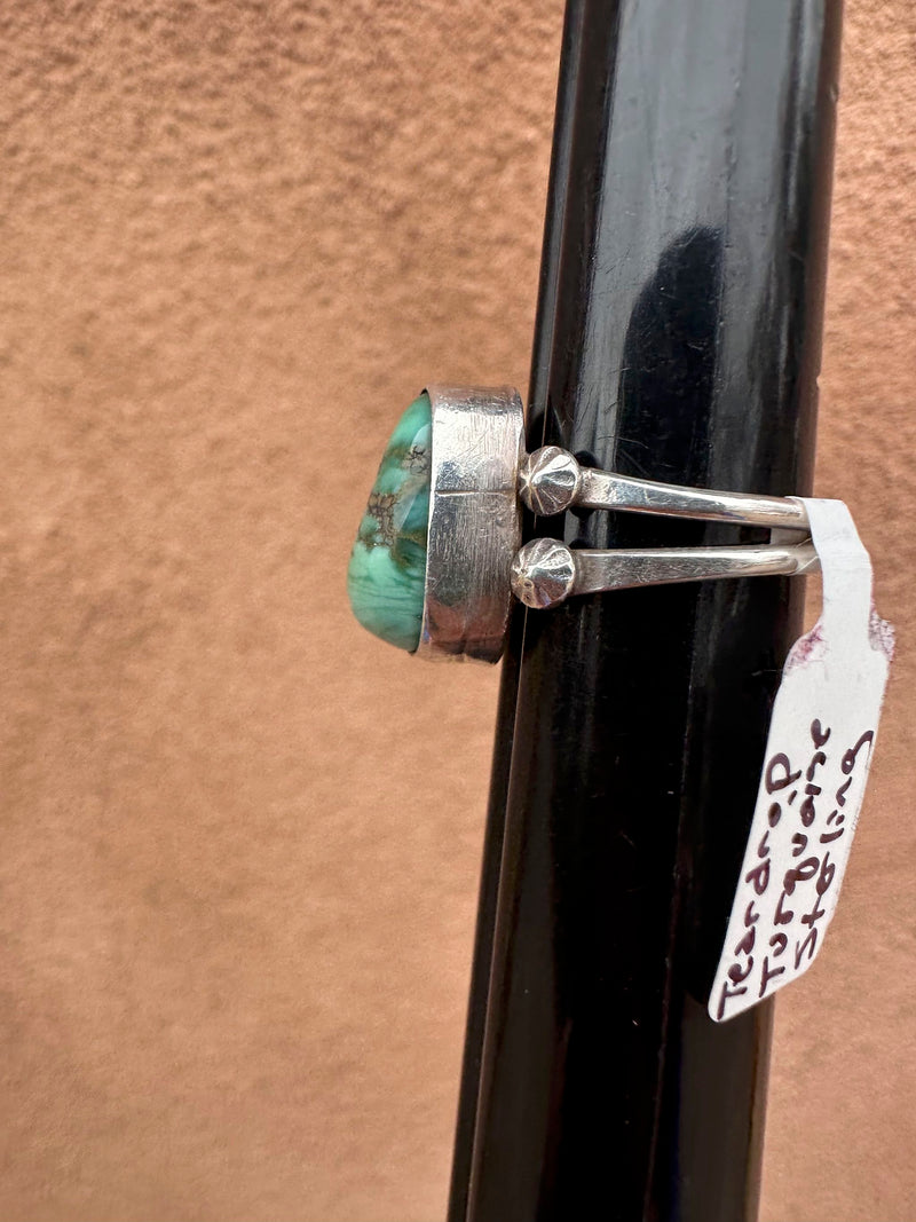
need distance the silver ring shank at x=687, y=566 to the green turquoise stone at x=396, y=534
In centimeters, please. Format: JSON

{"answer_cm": 1.7}

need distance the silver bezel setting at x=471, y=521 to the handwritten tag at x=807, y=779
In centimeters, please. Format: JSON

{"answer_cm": 2.4}

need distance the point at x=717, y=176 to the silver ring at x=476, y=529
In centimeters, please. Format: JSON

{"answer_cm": 2.4}

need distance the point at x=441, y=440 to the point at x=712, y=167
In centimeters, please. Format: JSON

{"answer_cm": 2.2}

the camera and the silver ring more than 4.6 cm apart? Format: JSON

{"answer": true}

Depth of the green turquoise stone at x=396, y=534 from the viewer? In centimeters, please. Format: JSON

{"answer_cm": 9.7}

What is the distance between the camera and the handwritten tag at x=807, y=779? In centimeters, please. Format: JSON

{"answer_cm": 9.4}

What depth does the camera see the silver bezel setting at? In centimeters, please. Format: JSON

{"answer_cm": 9.4}

